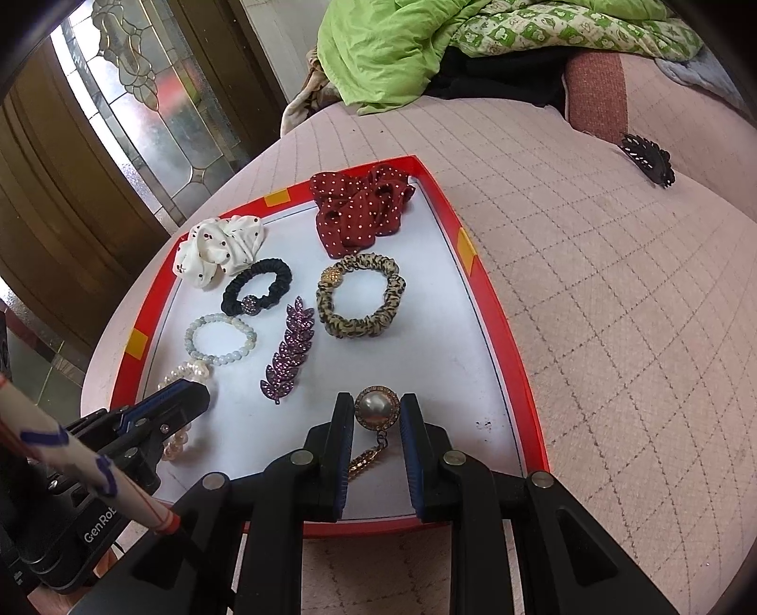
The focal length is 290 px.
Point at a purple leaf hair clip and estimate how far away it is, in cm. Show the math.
Position in the image: (289, 353)
Edge pixels: (278, 347), (307, 357)
Size in the image = sqrt((307 - 278)**2 + (357 - 347)**2) = 31 px
Real size ~ 1.7 cm
Distance = focal length * real size / size in the image = 290 * 1.7 / 31 = 15.9 cm
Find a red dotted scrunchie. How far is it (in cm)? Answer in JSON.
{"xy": [360, 211], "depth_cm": 18.3}
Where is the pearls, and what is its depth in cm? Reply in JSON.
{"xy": [189, 372], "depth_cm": 17.4}
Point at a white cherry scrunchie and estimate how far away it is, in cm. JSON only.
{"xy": [218, 251], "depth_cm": 20.3}
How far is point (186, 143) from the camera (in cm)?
57.2
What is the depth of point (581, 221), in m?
0.178
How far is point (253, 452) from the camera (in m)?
0.135
